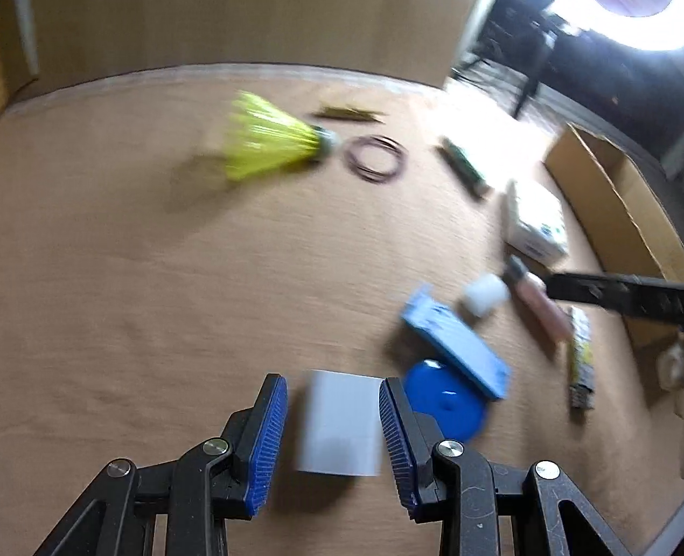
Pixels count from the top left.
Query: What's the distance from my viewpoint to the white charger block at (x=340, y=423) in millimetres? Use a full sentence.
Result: From where the picture was taken, the white charger block at (x=340, y=423) is about 133 millimetres away.
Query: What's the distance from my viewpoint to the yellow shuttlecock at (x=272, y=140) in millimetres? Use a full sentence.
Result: From where the picture was taken, the yellow shuttlecock at (x=272, y=140) is about 192 millimetres away.
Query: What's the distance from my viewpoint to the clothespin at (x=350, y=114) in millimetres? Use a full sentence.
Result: From where the picture was taken, the clothespin at (x=350, y=114) is about 278 millimetres away.
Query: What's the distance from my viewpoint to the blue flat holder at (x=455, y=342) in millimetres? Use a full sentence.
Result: From where the picture was taken, the blue flat holder at (x=455, y=342) is about 169 millimetres away.
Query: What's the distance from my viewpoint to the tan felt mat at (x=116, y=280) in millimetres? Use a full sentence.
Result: From where the picture was taken, the tan felt mat at (x=116, y=280) is about 164 millimetres away.
